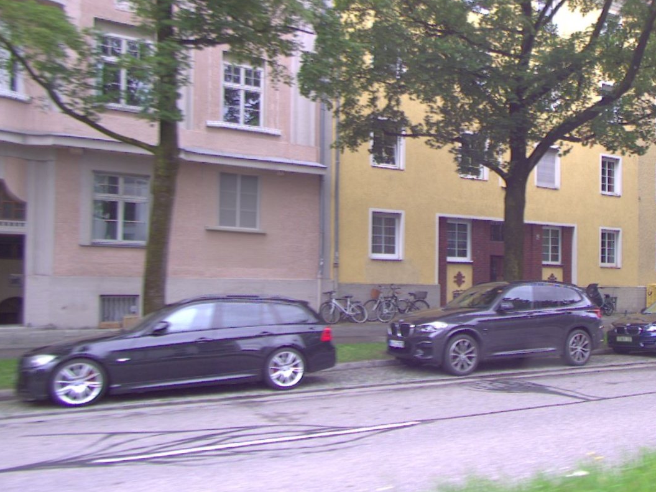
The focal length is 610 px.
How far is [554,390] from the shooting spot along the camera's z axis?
8.40 meters

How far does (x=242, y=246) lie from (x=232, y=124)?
3.58 meters

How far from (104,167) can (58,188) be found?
49.8 inches

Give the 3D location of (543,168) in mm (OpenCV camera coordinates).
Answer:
(8867, -3099, 24414)

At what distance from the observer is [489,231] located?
25878 millimetres

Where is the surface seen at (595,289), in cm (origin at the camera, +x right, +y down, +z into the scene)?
(1117, 173, 2421)

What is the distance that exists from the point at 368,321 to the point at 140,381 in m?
11.6

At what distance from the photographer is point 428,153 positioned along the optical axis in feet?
72.6

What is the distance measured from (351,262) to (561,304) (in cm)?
989

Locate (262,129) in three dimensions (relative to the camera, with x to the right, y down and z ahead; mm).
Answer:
(-1965, -3468, 19638)

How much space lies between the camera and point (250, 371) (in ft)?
30.9

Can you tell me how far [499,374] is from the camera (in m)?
10.5

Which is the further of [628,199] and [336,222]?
[628,199]

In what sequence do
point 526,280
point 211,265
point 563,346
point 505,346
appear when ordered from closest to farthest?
1. point 505,346
2. point 563,346
3. point 211,265
4. point 526,280

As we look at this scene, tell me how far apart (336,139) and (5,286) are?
11215 mm

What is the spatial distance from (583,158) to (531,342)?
1635cm

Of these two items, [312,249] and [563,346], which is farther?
[312,249]

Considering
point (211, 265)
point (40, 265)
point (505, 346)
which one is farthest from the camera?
point (211, 265)

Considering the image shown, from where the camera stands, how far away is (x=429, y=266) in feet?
72.0

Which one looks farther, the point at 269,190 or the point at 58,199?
the point at 269,190

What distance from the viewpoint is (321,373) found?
10835mm

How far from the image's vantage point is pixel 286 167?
19637mm

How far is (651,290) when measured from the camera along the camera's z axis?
2568cm
